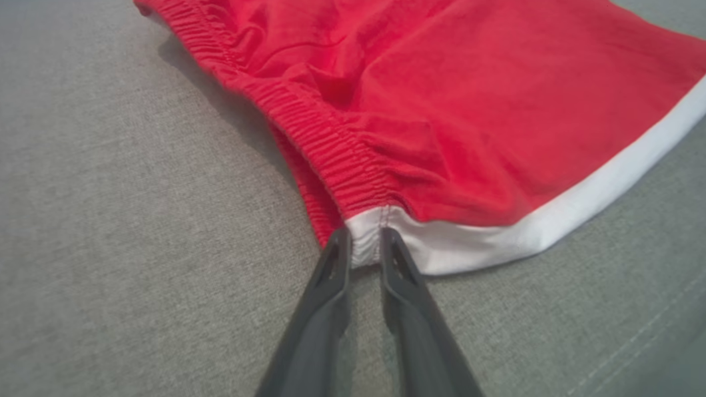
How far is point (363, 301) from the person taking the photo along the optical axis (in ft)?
0.376

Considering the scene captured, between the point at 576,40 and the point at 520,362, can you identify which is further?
the point at 576,40

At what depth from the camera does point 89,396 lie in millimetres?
95

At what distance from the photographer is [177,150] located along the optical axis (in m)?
0.145

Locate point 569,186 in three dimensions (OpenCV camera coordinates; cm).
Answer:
(9.6, -0.6, 14.0)

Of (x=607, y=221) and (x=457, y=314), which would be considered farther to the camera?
(x=607, y=221)

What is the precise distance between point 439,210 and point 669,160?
15.0 cm

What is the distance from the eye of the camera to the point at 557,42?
7.69 inches

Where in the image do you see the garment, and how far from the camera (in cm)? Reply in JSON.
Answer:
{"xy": [477, 93], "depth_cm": 16.6}

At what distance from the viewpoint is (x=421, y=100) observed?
15.7 cm

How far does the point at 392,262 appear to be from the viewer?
88 millimetres

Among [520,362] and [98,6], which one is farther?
[98,6]

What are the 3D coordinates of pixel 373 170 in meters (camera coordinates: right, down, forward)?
(0.007, -0.009, 0.109)

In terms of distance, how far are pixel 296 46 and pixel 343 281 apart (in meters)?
0.121

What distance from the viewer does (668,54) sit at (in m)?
0.182

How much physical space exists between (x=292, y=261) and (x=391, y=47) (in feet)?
0.396

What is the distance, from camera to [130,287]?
112 mm

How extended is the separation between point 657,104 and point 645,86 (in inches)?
0.55
